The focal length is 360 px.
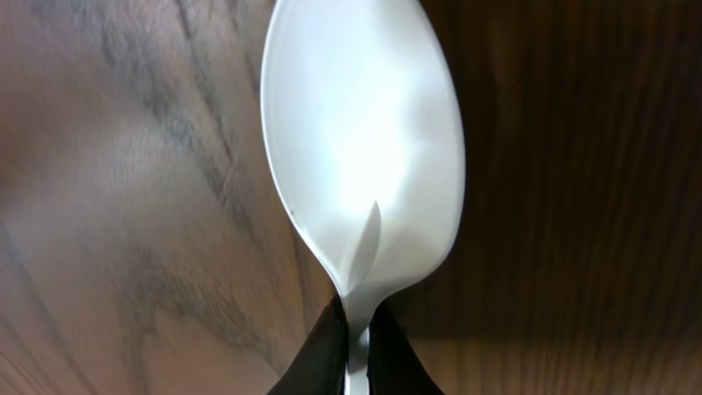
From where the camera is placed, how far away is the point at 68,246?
3.52 inches

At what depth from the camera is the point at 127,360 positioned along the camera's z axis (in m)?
0.11

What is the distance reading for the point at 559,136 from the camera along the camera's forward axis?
6.8 centimetres

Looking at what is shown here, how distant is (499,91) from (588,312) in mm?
64

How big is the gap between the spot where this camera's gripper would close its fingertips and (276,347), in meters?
0.03

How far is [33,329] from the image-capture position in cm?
10.6

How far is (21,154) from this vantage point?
7.7cm

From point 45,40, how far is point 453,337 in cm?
11.3

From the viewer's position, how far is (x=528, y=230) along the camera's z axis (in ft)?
0.26

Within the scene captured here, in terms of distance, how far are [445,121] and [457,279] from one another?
1.61 inches

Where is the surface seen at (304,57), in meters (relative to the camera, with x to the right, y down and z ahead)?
(-0.009, -0.025, 0.062)

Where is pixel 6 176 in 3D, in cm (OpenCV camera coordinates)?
(-7.9, -0.5, 8.0)

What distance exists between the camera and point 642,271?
0.272ft

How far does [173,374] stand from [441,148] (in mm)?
109

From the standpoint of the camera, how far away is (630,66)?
0.06 meters

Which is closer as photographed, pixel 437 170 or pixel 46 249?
pixel 437 170

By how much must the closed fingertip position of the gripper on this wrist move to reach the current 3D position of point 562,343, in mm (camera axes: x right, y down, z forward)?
(58, 6, 1)

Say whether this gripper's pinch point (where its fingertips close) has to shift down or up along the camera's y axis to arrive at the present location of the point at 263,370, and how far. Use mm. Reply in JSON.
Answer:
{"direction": "down", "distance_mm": 19}

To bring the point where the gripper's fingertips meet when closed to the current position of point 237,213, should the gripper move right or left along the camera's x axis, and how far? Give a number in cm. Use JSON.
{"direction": "left", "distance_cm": 2.6}

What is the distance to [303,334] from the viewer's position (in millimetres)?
100

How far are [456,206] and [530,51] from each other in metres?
0.03

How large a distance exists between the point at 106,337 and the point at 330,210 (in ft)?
0.28

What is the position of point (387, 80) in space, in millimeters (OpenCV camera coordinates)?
(6, -21, 63)

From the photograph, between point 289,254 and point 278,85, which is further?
point 289,254

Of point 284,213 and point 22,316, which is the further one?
point 22,316
